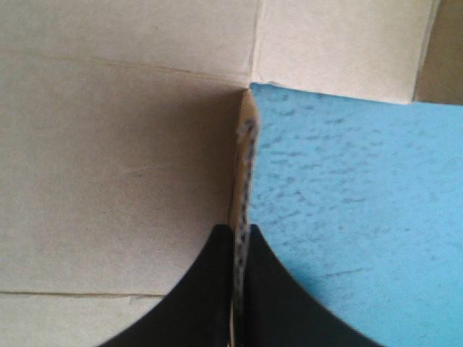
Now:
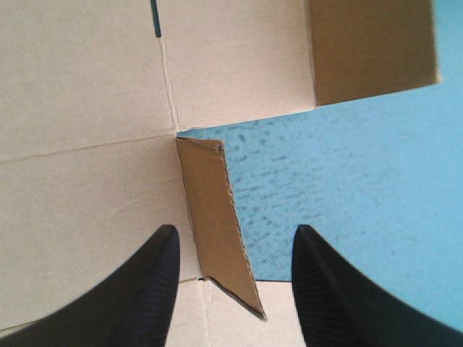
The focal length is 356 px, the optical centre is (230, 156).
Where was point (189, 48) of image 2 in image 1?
out of view
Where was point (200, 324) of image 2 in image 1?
hidden
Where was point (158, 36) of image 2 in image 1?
out of view
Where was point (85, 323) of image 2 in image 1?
on the gripper
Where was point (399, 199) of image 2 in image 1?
[457, 196]
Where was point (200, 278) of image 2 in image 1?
hidden
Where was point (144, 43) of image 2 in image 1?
out of view
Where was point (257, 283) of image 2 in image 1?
hidden
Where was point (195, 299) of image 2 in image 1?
hidden
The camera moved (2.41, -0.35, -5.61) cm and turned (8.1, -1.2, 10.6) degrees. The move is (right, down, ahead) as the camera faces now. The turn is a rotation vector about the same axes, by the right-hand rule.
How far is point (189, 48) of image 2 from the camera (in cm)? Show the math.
Match in image 1: out of view, so can't triangulate
Estimated depth: about 23.1 cm
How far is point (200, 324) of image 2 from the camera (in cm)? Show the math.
Match in image 1: hidden, so can't triangulate
Estimated depth: about 24.8 cm
